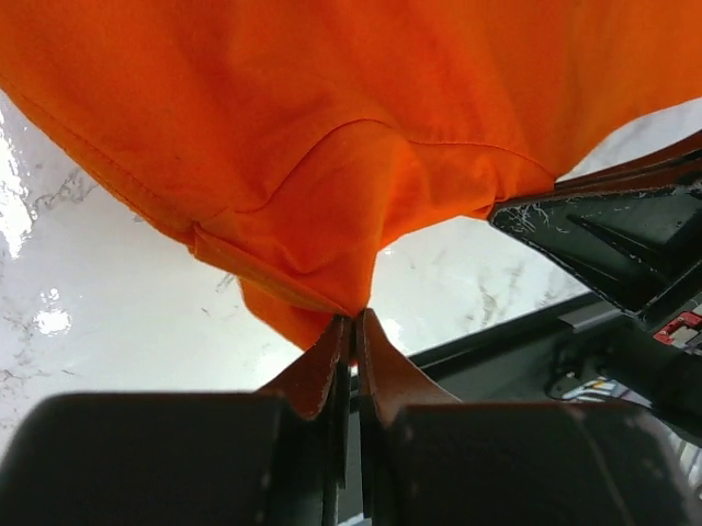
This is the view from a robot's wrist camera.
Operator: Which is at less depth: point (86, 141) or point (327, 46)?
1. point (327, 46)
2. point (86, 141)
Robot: 2
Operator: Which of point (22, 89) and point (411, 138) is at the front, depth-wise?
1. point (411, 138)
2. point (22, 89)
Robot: 2
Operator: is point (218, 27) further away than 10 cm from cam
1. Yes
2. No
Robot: 1
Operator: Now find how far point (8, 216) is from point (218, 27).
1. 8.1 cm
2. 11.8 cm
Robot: 2
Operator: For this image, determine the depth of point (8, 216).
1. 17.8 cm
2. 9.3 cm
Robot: 1
